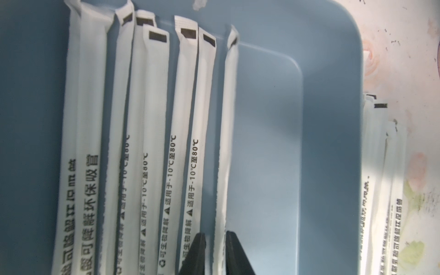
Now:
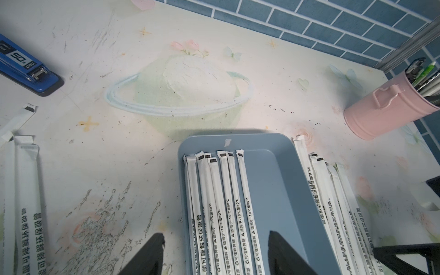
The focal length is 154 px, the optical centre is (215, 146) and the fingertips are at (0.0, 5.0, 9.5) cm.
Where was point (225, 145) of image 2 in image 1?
[195, 5]
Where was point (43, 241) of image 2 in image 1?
out of view
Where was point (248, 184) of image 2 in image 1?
[233, 119]
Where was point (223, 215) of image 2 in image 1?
[154, 168]
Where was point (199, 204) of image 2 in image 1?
[100, 130]
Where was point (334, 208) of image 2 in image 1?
[370, 193]
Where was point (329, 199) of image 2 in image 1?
[368, 178]
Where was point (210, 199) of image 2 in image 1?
[131, 125]
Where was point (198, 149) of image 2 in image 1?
out of view
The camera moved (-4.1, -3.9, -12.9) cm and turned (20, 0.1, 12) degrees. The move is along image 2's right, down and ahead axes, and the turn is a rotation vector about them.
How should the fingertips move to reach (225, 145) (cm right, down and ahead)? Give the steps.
In image 1: (195, 5)
Lens distortion: small
With the camera's turn undone = (195, 5) rotated by (-20, -0.1, -12) degrees = (180, 87)
Parallax in y = 87 - 145 = -58 px
Pixels from centre = 87 - 146 = -59 px
Depth = (focal length * move down - pixels from centre * move ahead) / parallax = (154 * (-3.9) - (-59) * (-12.9)) / (-58) = (-600.6 - 761.1) / (-58) = -1361.7 / (-58) = 23.5 cm
Right of the camera = (x - centre x) * depth / focal length = (225 - 215) * 23.5 / 154 = 1.5 cm
Down from the camera = (y - centre y) * depth / focal length = (145 - 146) * 23.5 / 154 = -0.2 cm
From the fingertips = (right, down, depth) - fingertips = (1.5, -0.2, 23.5) - (0.0, 5.0, 9.5) = (1.5, -5.2, 14.0) cm
If I closed now, would that point be between the fingertips? no
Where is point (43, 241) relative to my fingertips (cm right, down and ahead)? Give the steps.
In image 1: out of view, so can't triangulate
Estimated depth: about 15.8 cm
Right of the camera: about -17.7 cm
Down from the camera: about 9.1 cm
From the fingertips = (right, down, depth) - fingertips = (-17.7, 9.1, 15.8) - (0.0, 5.0, 9.5) = (-17.7, 4.1, 6.3) cm
If I closed now, would that point be between the fingertips? no
